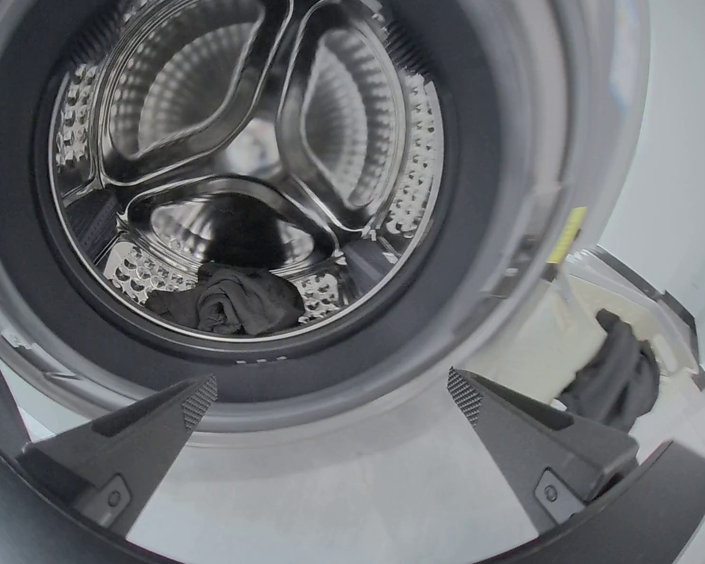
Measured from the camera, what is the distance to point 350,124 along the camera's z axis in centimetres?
34.2

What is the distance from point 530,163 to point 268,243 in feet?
1.327

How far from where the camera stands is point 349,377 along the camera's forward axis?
206 mm

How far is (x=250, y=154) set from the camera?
11.83 inches

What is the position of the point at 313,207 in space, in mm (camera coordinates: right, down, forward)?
(-65, -126, 403)

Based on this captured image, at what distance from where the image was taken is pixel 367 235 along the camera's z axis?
1.554ft

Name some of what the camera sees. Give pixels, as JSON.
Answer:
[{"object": "dark garment", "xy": [616, 377]}]

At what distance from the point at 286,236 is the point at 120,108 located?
13.77 inches

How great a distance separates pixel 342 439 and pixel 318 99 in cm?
48.5

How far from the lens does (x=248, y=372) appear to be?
21.5cm

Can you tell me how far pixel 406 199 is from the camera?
394 mm

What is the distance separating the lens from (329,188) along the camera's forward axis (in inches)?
15.41

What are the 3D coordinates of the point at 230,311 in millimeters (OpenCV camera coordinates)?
(-129, 34, 246)

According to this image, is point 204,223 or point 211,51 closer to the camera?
point 211,51

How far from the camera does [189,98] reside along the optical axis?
0.238m

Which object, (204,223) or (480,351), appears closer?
(480,351)

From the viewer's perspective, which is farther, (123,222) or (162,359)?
(123,222)

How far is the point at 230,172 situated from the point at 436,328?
1.084 ft
